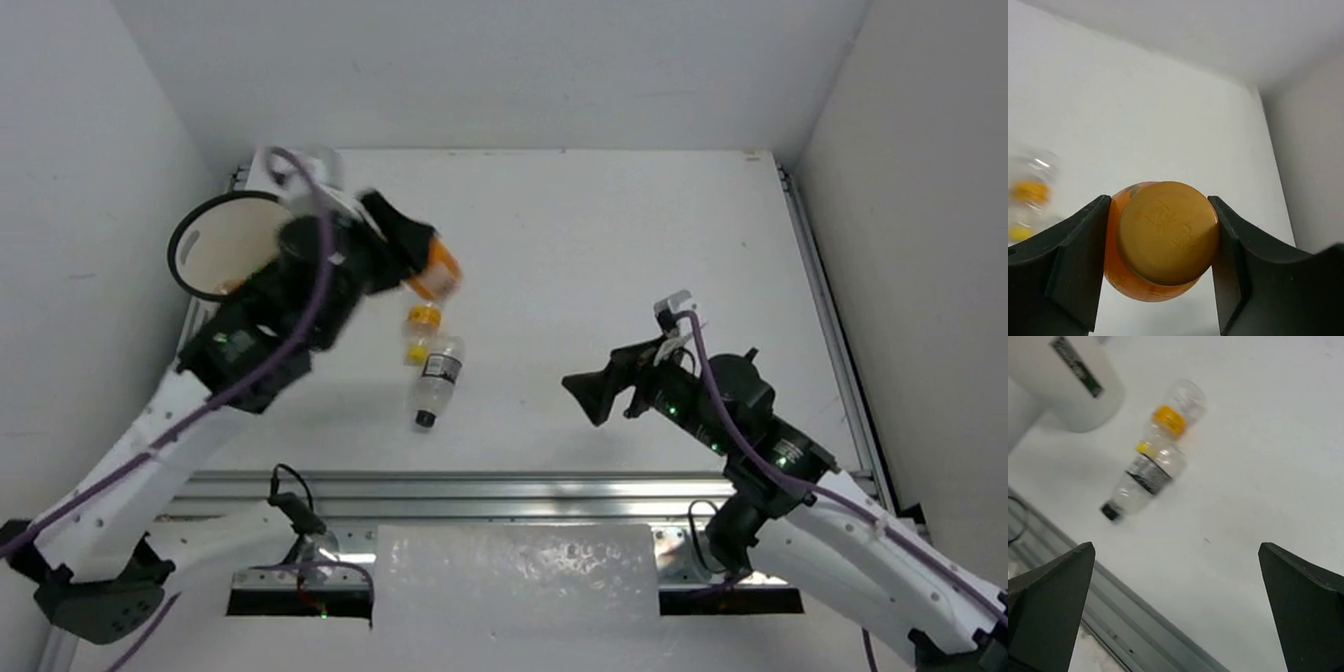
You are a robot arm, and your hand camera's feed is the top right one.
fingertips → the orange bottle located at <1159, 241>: 1.9 in
